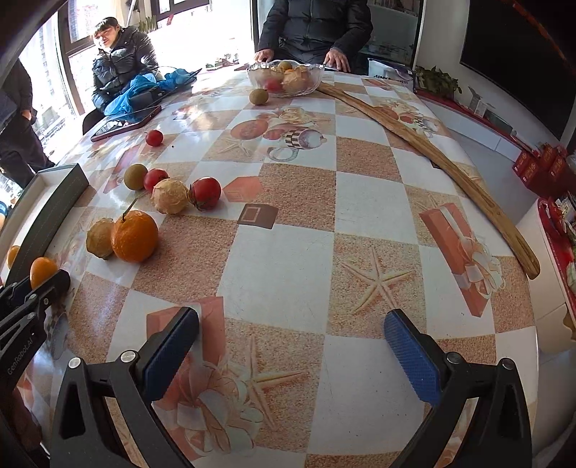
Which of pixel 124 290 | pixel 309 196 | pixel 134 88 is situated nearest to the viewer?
pixel 124 290

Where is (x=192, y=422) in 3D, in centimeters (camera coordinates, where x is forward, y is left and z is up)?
(7.8, 5.0, -9.0)

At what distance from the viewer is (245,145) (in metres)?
0.202

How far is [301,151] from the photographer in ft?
0.640

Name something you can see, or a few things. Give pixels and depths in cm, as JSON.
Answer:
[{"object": "husked fruits", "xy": [170, 197], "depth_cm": 13.8}, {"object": "long wooden stick", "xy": [432, 158], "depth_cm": 18.9}, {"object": "kiwi", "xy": [259, 97], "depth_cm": 25.4}]

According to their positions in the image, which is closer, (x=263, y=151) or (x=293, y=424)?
(x=293, y=424)

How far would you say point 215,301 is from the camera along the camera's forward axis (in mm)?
117

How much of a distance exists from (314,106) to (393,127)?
0.113 metres

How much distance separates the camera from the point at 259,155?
191 mm

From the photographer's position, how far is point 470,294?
0.114 meters

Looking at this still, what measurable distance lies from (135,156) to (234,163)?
14.5 cm

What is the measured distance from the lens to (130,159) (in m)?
0.204

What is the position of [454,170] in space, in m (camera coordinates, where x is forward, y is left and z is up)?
(0.173, -0.168, 0.078)

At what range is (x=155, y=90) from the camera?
30.7cm

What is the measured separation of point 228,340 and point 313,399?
53 millimetres

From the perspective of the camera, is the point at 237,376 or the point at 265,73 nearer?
the point at 237,376

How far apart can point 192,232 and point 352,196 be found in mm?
120

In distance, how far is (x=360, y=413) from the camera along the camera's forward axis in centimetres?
8.3
